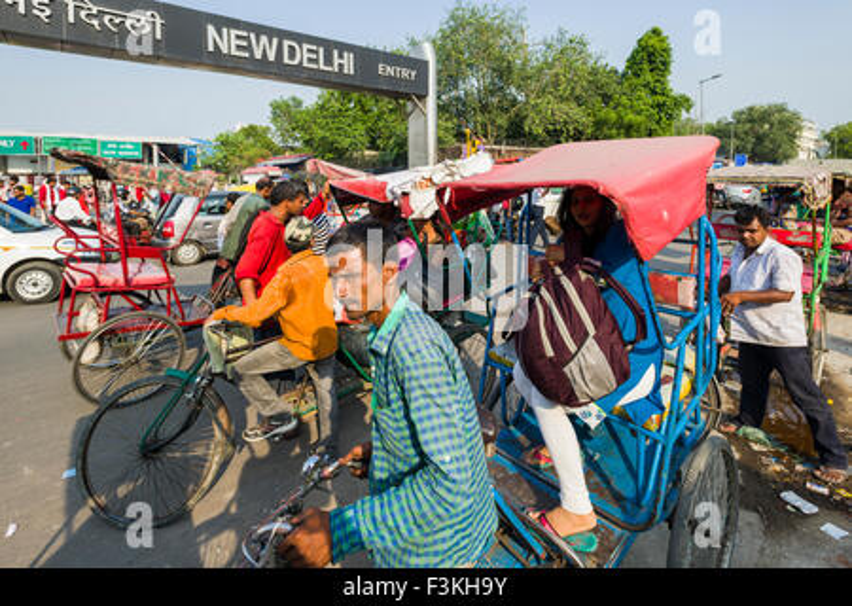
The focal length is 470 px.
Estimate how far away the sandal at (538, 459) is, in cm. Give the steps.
Edges: (524, 458), (551, 458)
Physical size ≈ 15.6 cm
Apparent size = 551 - 524 = 27 px
Distance = focal length * physical size / apparent size = 470 * 15.6 / 27 = 271.6 cm
